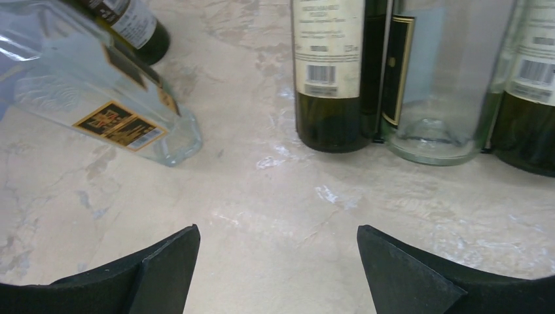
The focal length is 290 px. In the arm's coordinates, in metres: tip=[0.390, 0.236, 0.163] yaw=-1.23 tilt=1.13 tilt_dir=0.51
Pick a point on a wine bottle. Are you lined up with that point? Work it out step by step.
Wine bottle: pixel (523, 139)
Where the gripper would land, going straight down: (327, 249)
Offset right in the image ~ 0.155 m
Offset up in the image ~ 0.066 m
Image right, in the arm's axes = (cos(yaw), sin(yaw)) = (cos(-1.23), sin(-1.23)) = (0.334, -0.942)
Image up, in the arm's axes = (-sin(yaw), cos(yaw)) = (0.942, 0.334)
Move = offset right * image right + offset up * image up = 0.155 * (0.334, -0.942) + 0.066 * (0.942, 0.334) = (0.114, -0.124) m
New position = tip + move = (0.390, 0.236) + (0.114, -0.124) = (0.504, 0.112) m
Length of the move = sqrt(0.114**2 + (-0.124)**2) = 0.168 m
Lined up (within 0.02 m)? 0.168 >= 0.02, so no
